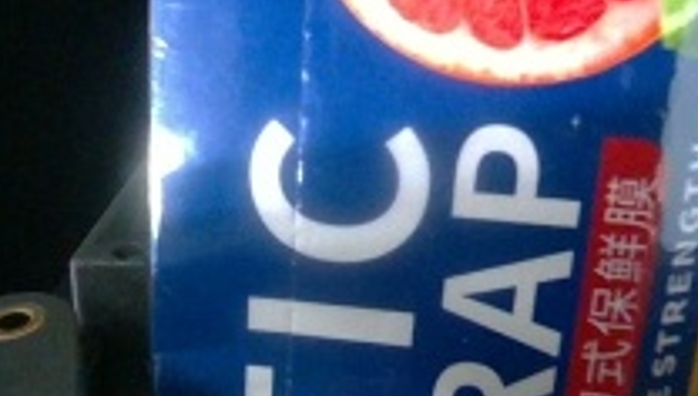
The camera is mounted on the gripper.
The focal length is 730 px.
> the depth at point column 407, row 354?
6.8 cm
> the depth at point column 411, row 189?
6.3 cm
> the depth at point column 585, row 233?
6.3 cm
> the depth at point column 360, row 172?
6.3 cm
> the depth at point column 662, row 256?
6.4 cm
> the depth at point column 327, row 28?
5.9 cm
